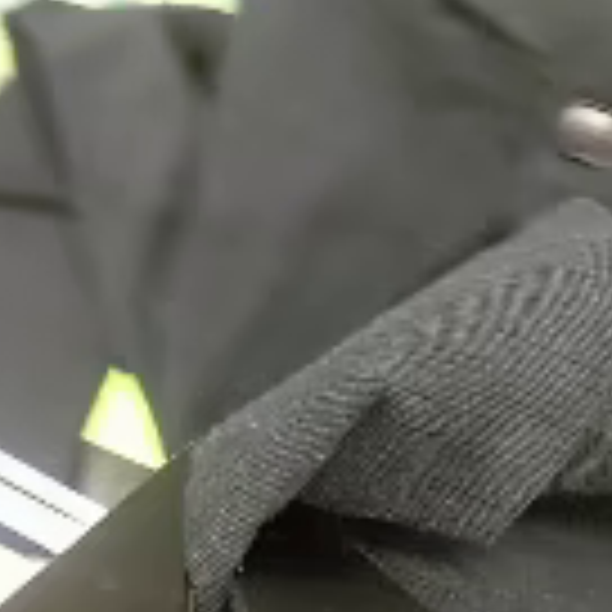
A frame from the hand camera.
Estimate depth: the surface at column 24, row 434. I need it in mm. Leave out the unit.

502

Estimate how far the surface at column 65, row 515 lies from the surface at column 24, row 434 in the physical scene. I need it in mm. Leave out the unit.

45

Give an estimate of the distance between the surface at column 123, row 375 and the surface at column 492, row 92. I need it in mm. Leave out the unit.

209

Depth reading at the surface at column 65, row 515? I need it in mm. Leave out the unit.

496

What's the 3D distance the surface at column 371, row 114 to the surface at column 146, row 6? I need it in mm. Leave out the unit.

127

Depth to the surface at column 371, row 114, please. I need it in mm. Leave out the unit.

436

